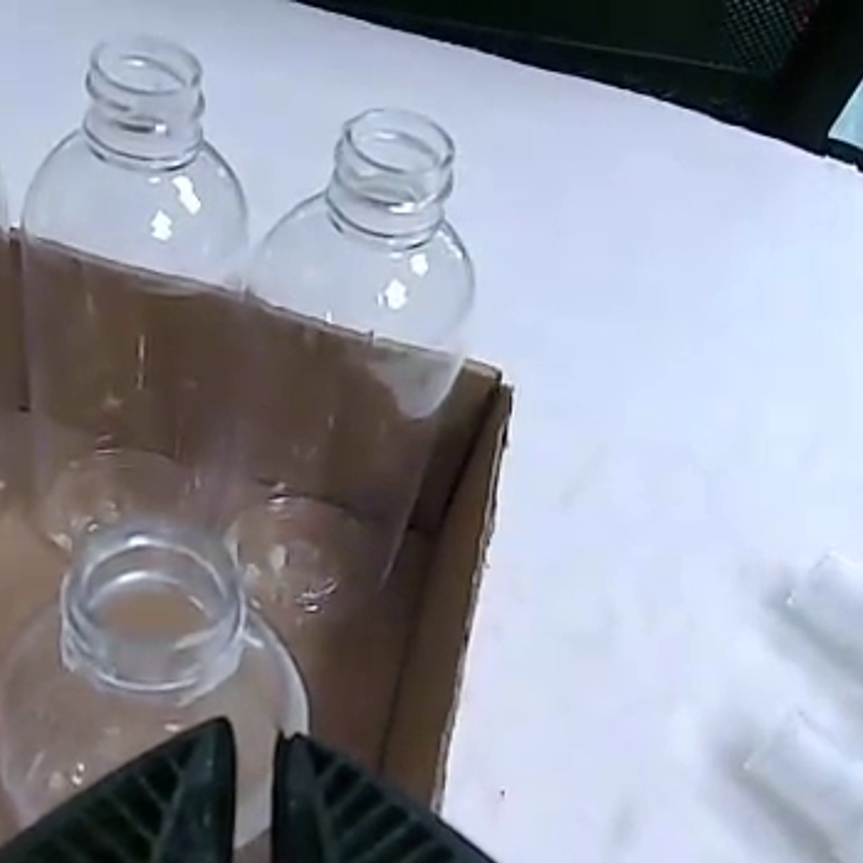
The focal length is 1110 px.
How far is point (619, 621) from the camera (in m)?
0.285
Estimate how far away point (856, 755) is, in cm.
27.0
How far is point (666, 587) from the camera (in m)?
0.295
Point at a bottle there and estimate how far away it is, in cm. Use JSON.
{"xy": [369, 260], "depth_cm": 19.1}
